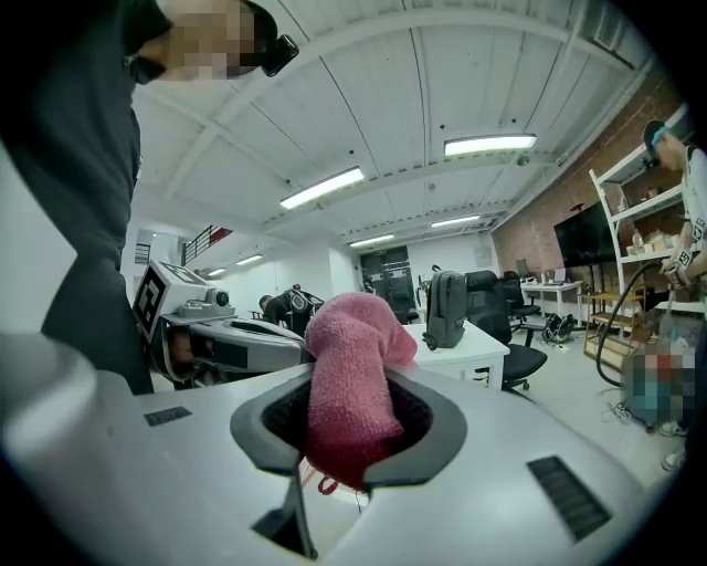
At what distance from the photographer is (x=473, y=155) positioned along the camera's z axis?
1.857 m

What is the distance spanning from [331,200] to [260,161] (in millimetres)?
1362

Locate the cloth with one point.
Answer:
(350, 370)

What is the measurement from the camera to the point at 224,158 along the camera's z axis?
60.08 inches

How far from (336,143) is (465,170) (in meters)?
1.976

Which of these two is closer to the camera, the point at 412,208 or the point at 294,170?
the point at 294,170

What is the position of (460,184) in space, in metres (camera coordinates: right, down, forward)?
(2.218, -1.918, 2.683)

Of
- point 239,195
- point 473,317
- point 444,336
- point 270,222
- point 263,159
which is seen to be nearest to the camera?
point 444,336

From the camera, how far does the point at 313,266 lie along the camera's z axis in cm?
444.5

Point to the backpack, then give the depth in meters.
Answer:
(446, 310), 0.784 meters

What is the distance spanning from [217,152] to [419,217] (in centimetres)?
447.6

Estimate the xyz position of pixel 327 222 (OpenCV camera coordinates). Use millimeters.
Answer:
(-520, -1441, 4014)

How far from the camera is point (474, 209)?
140.77 inches

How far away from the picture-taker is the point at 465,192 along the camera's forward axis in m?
3.005

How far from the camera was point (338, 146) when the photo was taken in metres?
1.767

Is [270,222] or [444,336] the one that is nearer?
[444,336]

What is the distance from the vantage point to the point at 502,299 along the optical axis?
4.181 feet

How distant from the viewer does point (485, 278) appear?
1.327m

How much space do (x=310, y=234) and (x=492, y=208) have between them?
4983 millimetres
